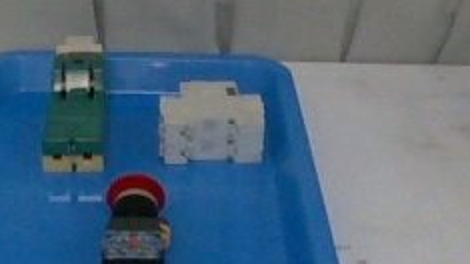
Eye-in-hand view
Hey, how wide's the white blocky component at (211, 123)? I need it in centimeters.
Something like 7.5 centimeters.
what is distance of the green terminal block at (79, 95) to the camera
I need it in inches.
24.4 inches or so.
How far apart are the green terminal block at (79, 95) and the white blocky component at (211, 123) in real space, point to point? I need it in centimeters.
Somewhere around 10.9 centimeters.
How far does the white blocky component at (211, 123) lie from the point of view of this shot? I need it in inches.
It's roughly 23.1 inches from the lens.
